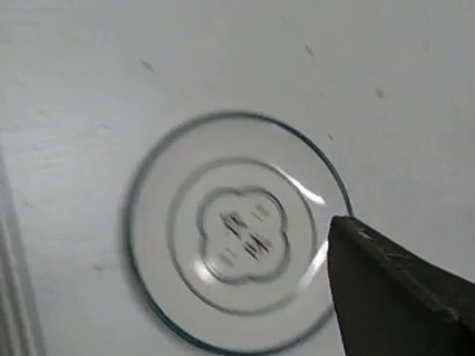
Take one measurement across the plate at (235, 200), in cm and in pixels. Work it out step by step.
Actual size ≈ 18.5 cm
Edge pixels: (212, 350), (256, 114)
Size in the image = √((256 − 212)² + (350 − 114)²) = 240 px
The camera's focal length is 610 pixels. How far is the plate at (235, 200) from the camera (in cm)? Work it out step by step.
Distance = focal length × actual size ÷ size in the image = 610 × 18.5 ÷ 240 = 47.0 cm
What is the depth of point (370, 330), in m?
0.115
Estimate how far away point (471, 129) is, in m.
0.544
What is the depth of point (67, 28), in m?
0.462
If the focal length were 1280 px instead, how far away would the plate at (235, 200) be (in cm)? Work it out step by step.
Distance = focal length × actual size ÷ size in the image = 1280 × 18.5 ÷ 240 = 98.7 cm
